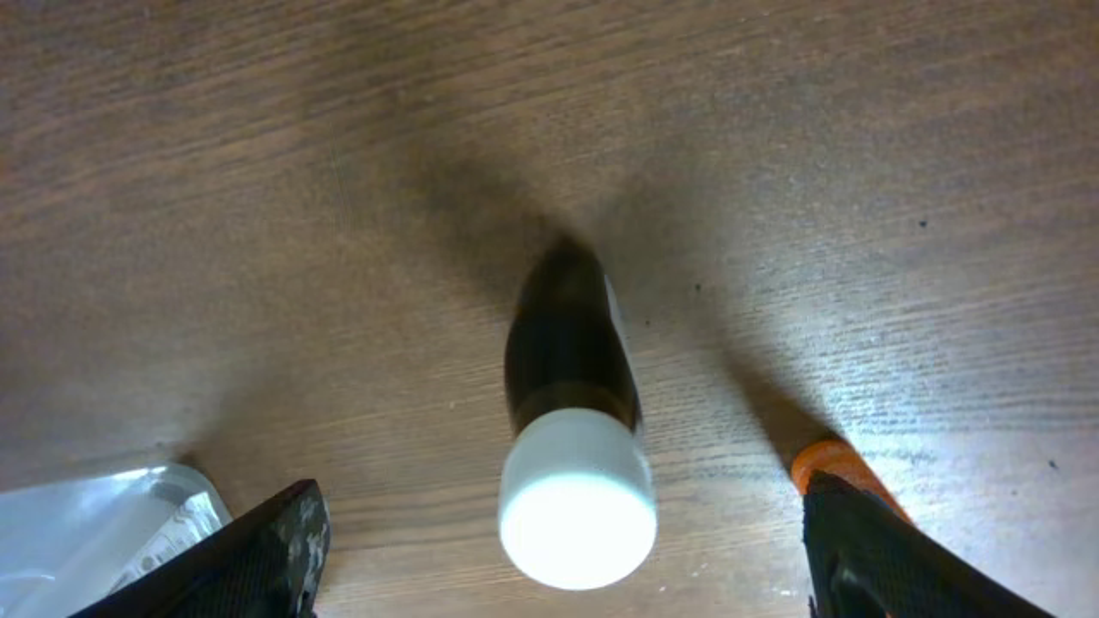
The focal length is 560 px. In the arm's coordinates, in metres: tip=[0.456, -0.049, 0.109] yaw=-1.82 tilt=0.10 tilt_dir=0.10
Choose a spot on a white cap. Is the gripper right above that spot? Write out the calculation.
White cap: pixel (577, 503)
Spot straight below the gripper: (544, 492)
Gap right in the picture ≈ 0.007 m
Gap up in the picture ≈ -0.001 m
Picture right, in the arm's axes = (cos(yaw), sin(yaw)) = (cos(-1.82), sin(-1.82)) = (-0.247, -0.969)
Picture up, in the arm's axes = (-sin(yaw), cos(yaw)) = (0.969, -0.247)
Move = gap right × picture right + gap up × picture up = 0.007 × (-0.247, -0.969) + (-0.001) × (0.969, -0.247) = (-0.003, -0.007) m
New position = tip + move = (0.456, -0.049) + (-0.003, -0.007) = (0.453, -0.056) m
Distance to move = √((-0.003)² + (-0.007)²) = 0.008 m
Lined up (within 0.02 m)? 0.008 < 0.02, so yes
